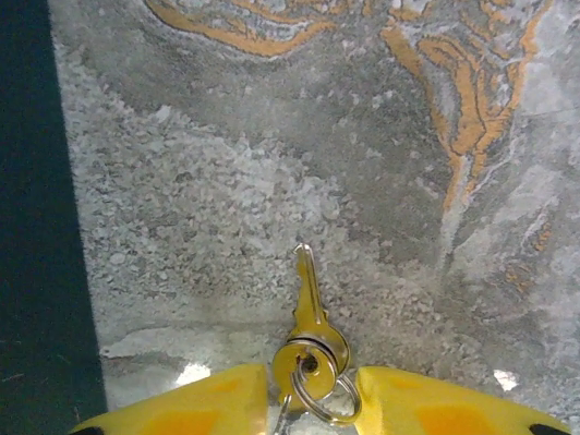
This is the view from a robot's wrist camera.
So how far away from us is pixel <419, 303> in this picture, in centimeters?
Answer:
8.5 centimetres
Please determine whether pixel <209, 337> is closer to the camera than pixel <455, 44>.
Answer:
no
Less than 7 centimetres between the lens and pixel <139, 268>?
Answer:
no
